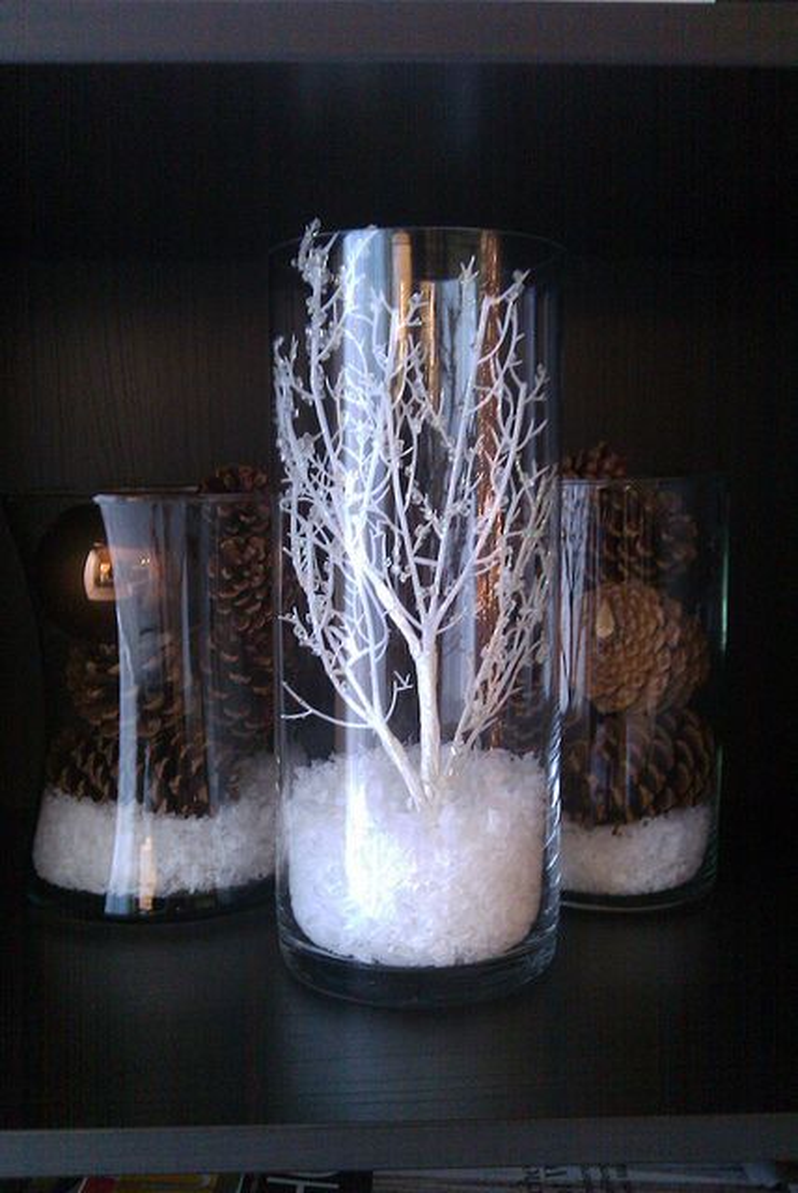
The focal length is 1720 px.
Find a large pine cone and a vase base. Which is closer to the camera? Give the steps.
Large pine cone: pixel (241, 610), depth: about 76.9 cm
Vase base: pixel (418, 977), depth: about 67.4 cm
Depths: 67.4 < 76.9
Closer to the camera: vase base
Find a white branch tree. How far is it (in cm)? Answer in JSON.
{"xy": [392, 504], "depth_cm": 67.1}
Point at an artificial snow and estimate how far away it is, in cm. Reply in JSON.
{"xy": [416, 858], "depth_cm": 66.8}
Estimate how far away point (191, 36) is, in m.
0.614
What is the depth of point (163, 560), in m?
0.751
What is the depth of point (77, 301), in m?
0.906
